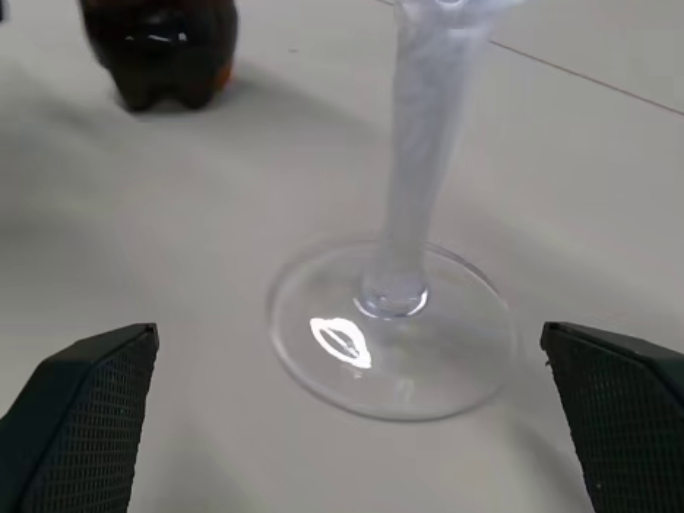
distance camera the surface at (341, 274)
Give it in centimetres. Leave out the unit. Answer: 18.7
Could you estimate how far the surface at (262, 503) is from the camera, in centimetres? Leave out the unit. Answer: 11.7
Is the surface at (287, 341) nearer than 40 centimeters to the camera or not? (yes/no) Answer: Yes
When you look at this picture and think about how far things are from the camera, which would you say is nearer, the surface at (623, 104) or the surface at (360, 313)? Answer: surface at (360, 313)
Of the two, the surface at (89, 339) and the surface at (89, 117), which one is farther back? Answer: surface at (89, 117)
Straight-line distance, the surface at (360, 313) to the surface at (89, 339), in centimetres? Leave out the unit. Answer: 9.8
